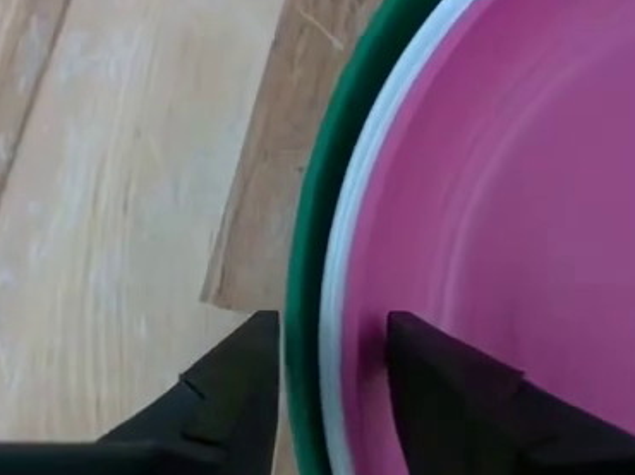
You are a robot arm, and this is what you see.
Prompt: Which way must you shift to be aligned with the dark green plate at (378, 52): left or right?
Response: right

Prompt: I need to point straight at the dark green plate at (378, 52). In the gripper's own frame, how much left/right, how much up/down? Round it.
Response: 1 centimetre to the right, 5 centimetres up

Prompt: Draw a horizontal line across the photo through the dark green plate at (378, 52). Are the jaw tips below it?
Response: yes

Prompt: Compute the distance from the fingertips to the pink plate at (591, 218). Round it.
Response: 7 centimetres

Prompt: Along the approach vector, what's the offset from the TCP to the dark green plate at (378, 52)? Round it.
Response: 2 centimetres

